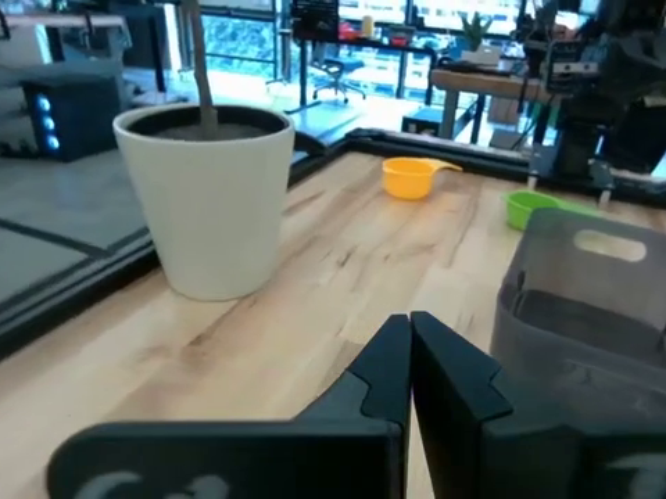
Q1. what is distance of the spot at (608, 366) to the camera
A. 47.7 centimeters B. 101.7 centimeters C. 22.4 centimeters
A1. C.

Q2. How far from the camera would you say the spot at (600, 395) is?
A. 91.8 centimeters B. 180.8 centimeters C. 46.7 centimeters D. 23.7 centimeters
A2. D.

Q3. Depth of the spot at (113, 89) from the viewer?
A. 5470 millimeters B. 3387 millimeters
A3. B.

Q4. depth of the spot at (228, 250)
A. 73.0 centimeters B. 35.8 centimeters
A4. B.

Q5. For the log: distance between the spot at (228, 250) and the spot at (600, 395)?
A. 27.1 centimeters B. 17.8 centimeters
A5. A.

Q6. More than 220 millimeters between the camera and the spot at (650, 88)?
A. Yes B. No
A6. A.

